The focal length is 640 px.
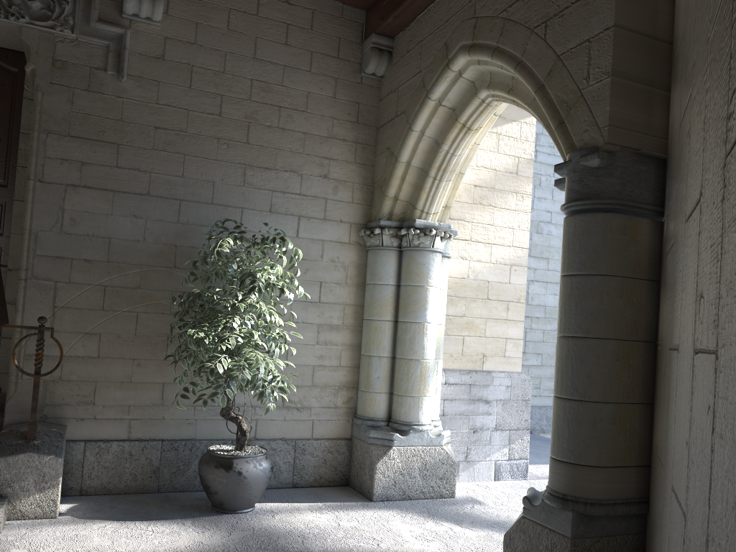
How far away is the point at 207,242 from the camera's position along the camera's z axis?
3.83m

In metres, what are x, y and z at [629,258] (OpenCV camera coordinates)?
(0.97, -0.18, 2.36)

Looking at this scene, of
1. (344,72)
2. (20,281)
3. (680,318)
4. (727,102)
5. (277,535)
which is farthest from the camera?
(344,72)

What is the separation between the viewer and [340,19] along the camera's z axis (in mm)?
4186

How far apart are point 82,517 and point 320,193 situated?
231 cm

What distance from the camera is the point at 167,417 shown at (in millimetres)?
3730

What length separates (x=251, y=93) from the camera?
394 cm

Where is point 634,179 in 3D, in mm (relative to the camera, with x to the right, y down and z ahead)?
(991, -470, 2369)

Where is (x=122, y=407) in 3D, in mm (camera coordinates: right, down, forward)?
(-1400, 583, 3632)

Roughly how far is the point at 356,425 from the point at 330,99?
83.9 inches

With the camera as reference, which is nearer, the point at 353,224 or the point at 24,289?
the point at 24,289

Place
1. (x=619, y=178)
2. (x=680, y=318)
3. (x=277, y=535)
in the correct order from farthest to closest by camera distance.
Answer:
(x=277, y=535) > (x=619, y=178) > (x=680, y=318)

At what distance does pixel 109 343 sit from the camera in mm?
3607

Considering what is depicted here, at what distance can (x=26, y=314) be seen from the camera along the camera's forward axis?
3.44m

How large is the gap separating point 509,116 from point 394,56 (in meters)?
1.09

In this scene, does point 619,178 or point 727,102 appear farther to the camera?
point 619,178

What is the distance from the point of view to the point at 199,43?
3.82m

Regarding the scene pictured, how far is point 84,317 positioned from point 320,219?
5.02ft

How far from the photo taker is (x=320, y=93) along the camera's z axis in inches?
163

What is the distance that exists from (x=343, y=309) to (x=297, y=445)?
3.01 ft

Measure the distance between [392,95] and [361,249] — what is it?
3.32 ft

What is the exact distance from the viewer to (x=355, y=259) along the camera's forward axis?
4218 millimetres
